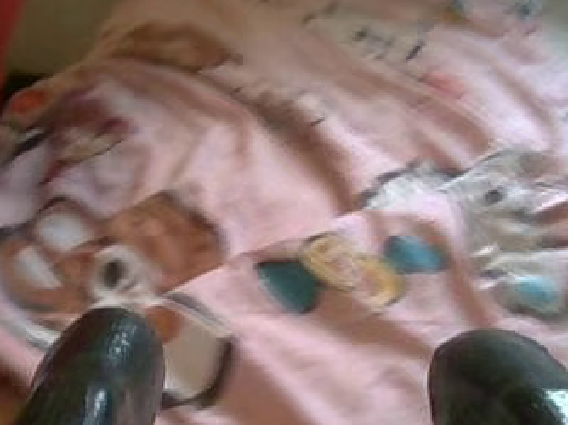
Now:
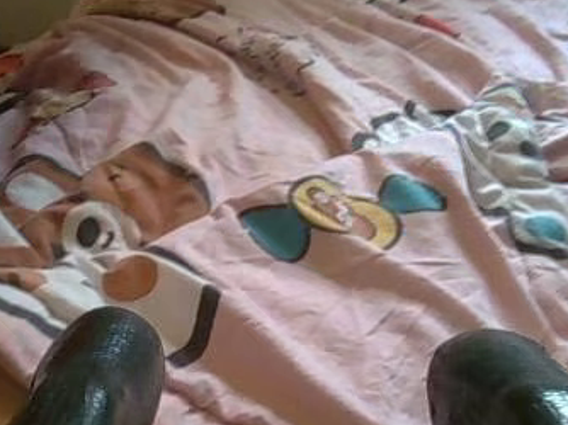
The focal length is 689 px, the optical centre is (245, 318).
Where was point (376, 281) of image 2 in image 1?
[379, 336]
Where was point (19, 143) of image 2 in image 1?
[47, 182]
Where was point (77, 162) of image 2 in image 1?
[103, 205]
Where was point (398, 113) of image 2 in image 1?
[402, 171]
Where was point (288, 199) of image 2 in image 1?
[300, 254]
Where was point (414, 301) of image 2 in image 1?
[413, 357]
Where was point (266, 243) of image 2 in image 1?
[279, 295]
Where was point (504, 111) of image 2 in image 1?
[500, 178]
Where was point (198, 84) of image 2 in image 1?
[216, 133]
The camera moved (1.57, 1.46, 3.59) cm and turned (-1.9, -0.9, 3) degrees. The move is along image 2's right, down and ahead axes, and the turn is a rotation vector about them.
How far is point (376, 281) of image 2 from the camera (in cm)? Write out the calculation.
Same point in image 1: (379, 336)
Lens distortion: small
Without the rotation = (379, 336) rotated by (1.9, 0.9, -3) degrees = (390, 306)
Shift in y = 306 - 281 = 25 px
Pixels from centre = 306 - 318 = -12 px
Depth = (focal length × move down - pixels from centre × move ahead) / shift = (689 × 1.46 - (-12) × 3.59) / 25 = (1005.94 - (-43.08)) / 25 = 1049.02 / 25 = 42.0 cm
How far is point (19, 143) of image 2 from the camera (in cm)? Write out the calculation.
Same point in image 1: (47, 182)
Lens distortion: small
Without the rotation = (47, 182) rotated by (1.9, 0.9, -3) degrees = (50, 169)
Shift in x = 50 - 19 = 31 px
Pixels from centre = 50 - 245 = -195 px
Depth = (focal length × move right - pixels from centre × move ahead) / shift = (689 × 1.57 - (-195) × 3.59) / 31 = (1081.73 - (-700.05)) / 31 = 1781.78 / 31 = 57.5 cm
